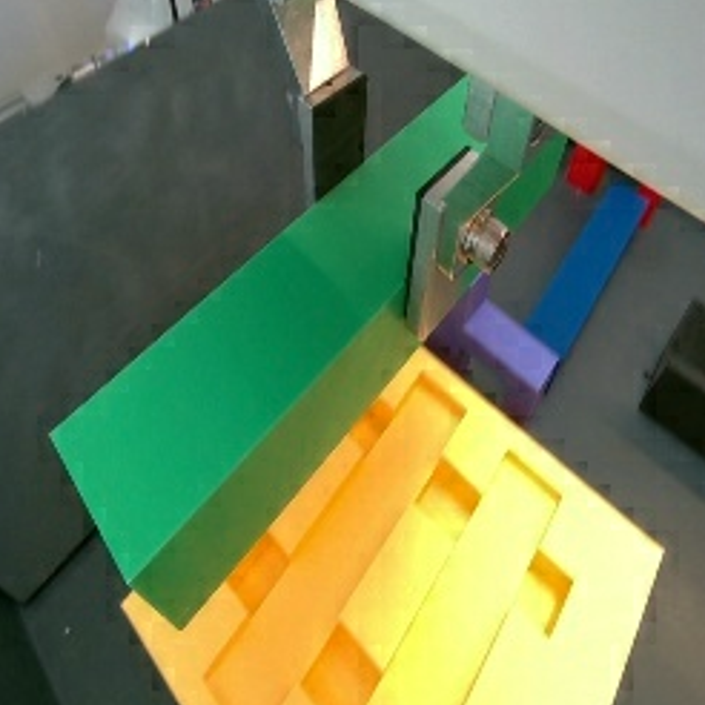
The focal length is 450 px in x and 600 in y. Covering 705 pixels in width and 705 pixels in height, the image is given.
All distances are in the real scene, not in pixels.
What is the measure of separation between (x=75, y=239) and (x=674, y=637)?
0.463 meters

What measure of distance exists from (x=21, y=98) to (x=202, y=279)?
1.664 ft

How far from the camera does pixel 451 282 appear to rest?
0.486 feet

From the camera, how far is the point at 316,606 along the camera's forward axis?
26.8 centimetres

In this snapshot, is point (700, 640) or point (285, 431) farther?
point (700, 640)

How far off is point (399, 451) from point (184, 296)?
197 mm

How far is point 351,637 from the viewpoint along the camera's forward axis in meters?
0.258

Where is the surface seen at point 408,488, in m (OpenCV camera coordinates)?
(0.037, 0.069, 0.302)

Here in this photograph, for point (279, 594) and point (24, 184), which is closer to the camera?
point (279, 594)

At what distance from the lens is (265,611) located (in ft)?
0.874

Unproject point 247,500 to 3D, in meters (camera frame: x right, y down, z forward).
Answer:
(-0.029, 0.031, 0.125)

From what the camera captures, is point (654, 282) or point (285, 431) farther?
point (654, 282)

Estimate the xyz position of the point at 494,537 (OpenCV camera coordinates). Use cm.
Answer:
(9.0, 8.8, 28.3)

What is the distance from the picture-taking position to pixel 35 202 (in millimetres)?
308

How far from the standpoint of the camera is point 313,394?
0.418 feet

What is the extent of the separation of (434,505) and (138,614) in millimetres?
189

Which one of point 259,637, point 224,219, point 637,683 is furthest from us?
point 224,219

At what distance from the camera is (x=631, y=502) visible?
340 mm

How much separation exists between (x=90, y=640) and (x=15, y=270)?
0.195m

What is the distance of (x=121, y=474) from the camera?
0.110 metres

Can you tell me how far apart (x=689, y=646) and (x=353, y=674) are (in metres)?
0.223

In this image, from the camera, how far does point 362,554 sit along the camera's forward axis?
0.926ft

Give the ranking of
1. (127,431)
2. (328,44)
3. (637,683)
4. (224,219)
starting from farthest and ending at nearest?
(224,219)
(637,683)
(328,44)
(127,431)
